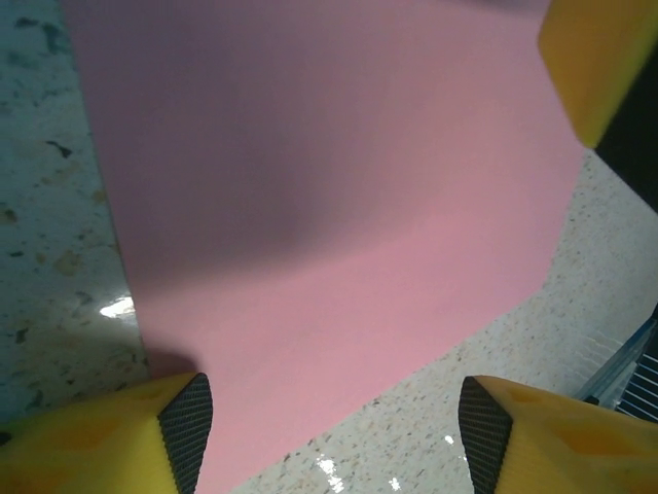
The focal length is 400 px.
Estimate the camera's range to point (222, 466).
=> Around 11.1 cm.
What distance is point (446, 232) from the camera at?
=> Around 13.7 cm.
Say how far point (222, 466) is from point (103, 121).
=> Around 9.5 cm.
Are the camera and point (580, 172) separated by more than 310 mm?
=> No.
